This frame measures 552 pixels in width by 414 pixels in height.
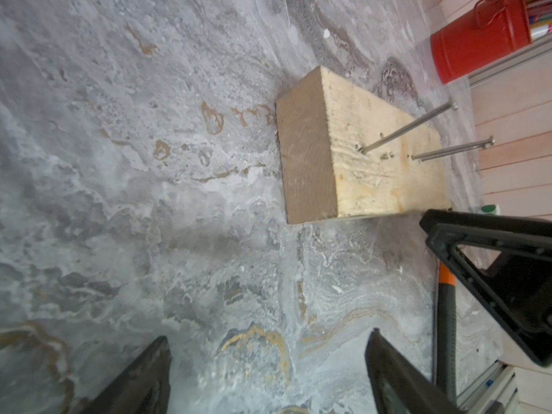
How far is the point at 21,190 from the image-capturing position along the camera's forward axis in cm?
7.5

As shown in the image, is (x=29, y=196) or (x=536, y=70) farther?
(x=536, y=70)

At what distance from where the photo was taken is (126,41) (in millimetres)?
102

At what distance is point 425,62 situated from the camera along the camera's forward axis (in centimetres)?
39.6

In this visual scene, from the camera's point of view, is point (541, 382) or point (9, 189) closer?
point (9, 189)

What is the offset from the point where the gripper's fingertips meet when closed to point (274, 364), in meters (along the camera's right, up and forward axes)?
(0.002, -0.030, 0.034)

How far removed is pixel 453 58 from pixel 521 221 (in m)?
0.39

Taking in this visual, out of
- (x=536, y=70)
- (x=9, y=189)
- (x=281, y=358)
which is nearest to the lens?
(x=9, y=189)

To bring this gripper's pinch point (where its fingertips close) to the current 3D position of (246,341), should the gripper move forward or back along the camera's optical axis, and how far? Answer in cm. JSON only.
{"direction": "forward", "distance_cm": 2.5}

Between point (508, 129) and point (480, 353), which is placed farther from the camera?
point (508, 129)

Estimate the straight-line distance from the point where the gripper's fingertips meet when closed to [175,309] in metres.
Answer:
0.04

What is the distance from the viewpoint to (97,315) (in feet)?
0.27

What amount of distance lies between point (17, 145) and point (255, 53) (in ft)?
0.42

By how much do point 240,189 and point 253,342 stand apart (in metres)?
0.08

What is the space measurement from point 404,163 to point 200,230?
163 mm

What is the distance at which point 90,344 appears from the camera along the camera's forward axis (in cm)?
8.0

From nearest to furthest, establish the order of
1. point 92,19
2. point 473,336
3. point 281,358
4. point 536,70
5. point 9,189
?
point 9,189, point 92,19, point 281,358, point 473,336, point 536,70

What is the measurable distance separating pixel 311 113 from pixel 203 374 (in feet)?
0.45

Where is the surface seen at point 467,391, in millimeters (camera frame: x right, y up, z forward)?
(265, -239, 324)

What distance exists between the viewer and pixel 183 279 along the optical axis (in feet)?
0.34

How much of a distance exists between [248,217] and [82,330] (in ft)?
0.27

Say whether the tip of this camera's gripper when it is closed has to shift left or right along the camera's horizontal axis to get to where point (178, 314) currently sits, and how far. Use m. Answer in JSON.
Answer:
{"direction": "left", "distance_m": 0.040}

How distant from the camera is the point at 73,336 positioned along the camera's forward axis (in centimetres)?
7.7

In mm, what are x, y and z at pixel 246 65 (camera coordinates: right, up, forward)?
(-19, 83, 145)

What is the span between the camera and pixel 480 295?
16.0cm

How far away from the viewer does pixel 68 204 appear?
0.268ft

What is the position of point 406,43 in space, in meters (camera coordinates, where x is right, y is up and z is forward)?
(0.188, 0.222, 0.348)
